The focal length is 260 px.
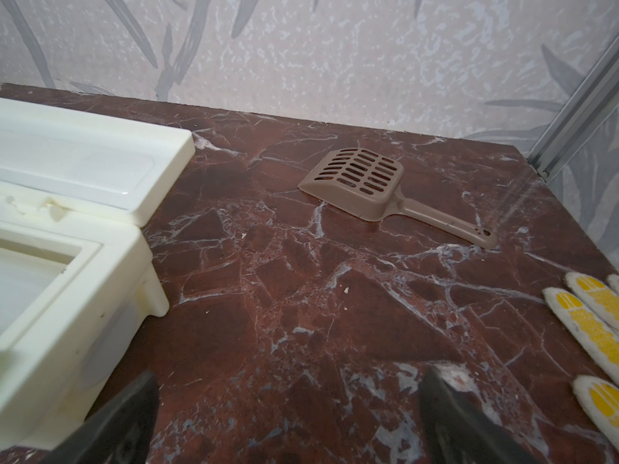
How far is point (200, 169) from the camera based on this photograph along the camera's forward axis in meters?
0.297

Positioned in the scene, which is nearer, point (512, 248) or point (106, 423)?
point (106, 423)

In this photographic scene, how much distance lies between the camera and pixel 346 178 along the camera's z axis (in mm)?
276

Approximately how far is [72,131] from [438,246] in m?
0.310

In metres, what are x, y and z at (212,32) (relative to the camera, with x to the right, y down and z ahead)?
(-0.138, -0.264, 0.359)

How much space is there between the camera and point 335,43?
36.2 cm

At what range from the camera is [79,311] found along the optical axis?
10.0 centimetres

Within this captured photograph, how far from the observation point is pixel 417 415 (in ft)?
0.535

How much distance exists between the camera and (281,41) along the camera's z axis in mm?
363

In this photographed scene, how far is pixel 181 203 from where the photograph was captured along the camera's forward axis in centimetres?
25.7

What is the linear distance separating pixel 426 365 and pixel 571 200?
371 millimetres

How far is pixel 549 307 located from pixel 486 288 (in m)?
0.047

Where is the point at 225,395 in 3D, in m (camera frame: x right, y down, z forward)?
(-0.051, 0.093, 0.154)

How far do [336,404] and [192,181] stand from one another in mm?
243

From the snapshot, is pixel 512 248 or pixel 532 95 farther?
pixel 532 95

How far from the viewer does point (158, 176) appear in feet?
0.482

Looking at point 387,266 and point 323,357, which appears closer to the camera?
point 323,357

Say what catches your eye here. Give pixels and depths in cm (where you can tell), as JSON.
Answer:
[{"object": "cream dispenser box", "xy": [44, 280], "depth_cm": 11.3}, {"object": "brown scoop", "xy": [362, 185], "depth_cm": 27.1}, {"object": "yellow glove", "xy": [614, 333]}]
